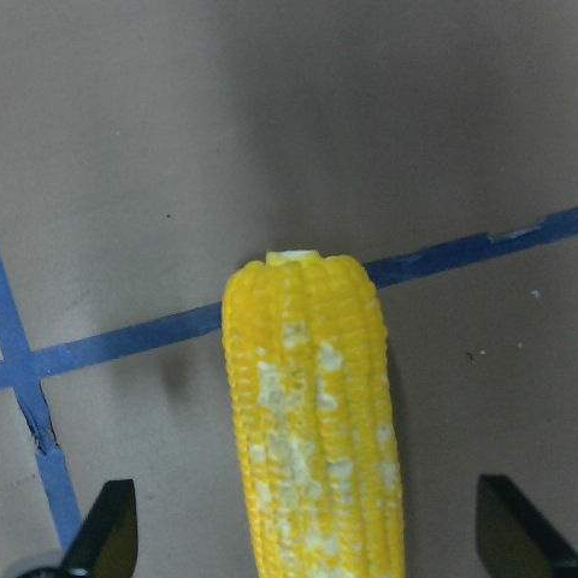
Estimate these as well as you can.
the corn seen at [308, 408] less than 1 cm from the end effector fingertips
No
